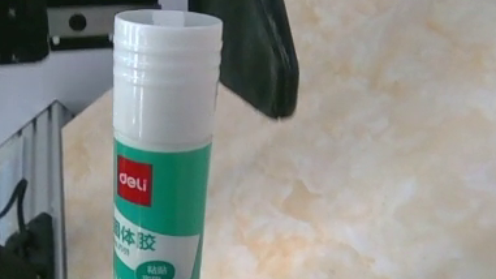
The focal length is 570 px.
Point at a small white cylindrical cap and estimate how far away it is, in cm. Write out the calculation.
Location: (164, 41)
Edges: (162, 150), (169, 11)
Size in pixels = sqrt((169 - 162)^2 + (150 - 11)^2) = 139 px
Physical size ≈ 2.5 cm
Distance from the camera = focal length * physical size / size in pixels = 570 * 2.5 / 139 = 10.3 cm
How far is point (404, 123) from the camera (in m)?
0.402
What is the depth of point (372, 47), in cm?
45.8
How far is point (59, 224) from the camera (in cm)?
61.6
